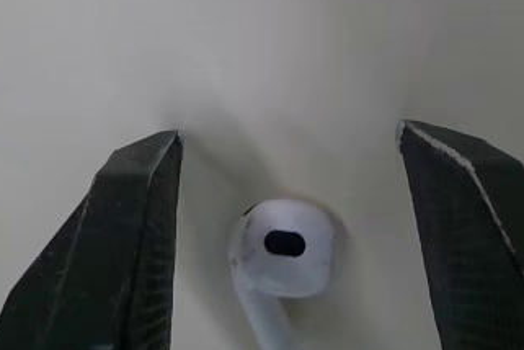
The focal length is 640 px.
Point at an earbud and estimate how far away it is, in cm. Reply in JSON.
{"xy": [283, 241], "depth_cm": 10.4}
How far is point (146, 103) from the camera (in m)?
0.105
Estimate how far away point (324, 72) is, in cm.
10.1
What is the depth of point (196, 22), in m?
0.101
